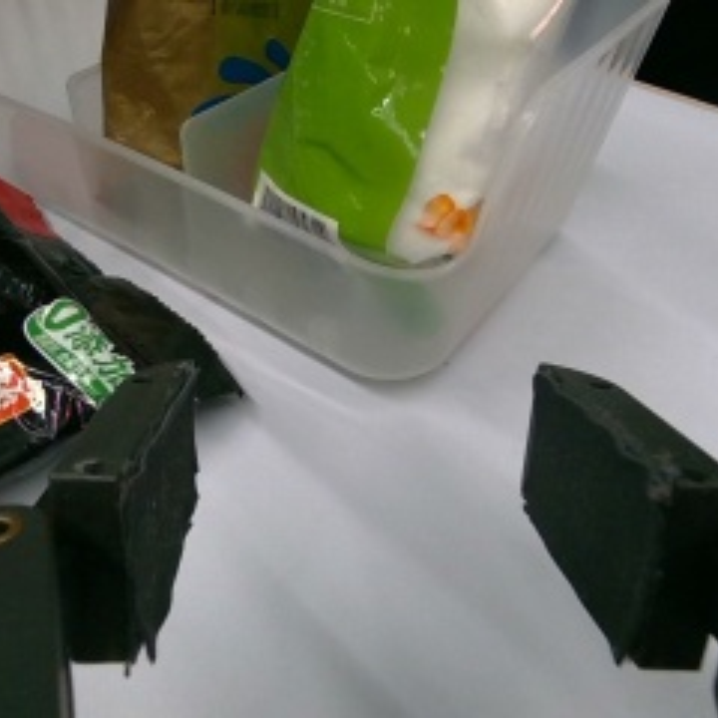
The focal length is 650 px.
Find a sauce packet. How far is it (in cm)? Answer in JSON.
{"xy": [411, 82], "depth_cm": 13.6}
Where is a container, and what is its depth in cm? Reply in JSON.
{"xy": [381, 318], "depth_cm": 17.1}
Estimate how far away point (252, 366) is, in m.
0.20
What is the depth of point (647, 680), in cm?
13.6
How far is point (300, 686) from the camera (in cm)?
13.8
